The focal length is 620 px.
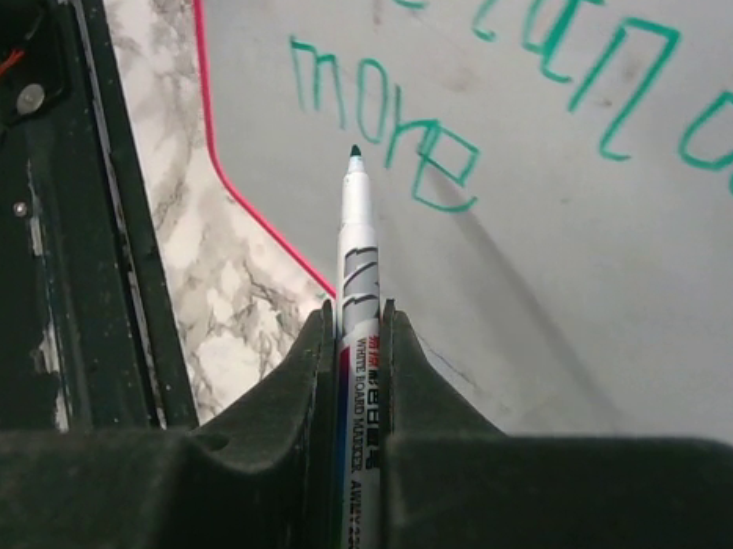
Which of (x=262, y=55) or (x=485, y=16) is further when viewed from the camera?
(x=262, y=55)

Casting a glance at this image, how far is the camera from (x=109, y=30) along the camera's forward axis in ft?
1.76

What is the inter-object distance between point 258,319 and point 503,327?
211 mm

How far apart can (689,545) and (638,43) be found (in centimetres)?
13.7

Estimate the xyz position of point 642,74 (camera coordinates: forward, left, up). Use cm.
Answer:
(14.5, -6.8, 4.9)

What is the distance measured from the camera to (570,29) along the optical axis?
0.15m

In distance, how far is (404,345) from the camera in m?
0.12

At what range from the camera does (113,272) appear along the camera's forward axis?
1.507ft

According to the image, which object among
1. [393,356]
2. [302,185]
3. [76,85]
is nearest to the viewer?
[393,356]

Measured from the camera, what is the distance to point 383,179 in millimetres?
243

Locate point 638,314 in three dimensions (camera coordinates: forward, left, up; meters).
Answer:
(0.182, -0.081, -0.012)

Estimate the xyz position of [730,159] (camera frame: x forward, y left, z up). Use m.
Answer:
(0.140, -0.086, 0.027)

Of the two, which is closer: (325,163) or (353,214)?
(353,214)

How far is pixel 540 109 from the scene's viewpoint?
0.17 m

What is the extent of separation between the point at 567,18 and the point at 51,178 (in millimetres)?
471

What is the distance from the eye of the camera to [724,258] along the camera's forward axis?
0.504ft

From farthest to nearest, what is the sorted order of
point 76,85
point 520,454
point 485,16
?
point 76,85 → point 485,16 → point 520,454

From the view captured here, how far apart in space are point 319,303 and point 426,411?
0.30 meters

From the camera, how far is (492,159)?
0.20 meters

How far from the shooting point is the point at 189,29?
497 mm

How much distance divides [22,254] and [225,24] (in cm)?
31.7

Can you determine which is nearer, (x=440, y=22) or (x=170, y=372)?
(x=440, y=22)

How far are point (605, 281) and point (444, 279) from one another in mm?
74
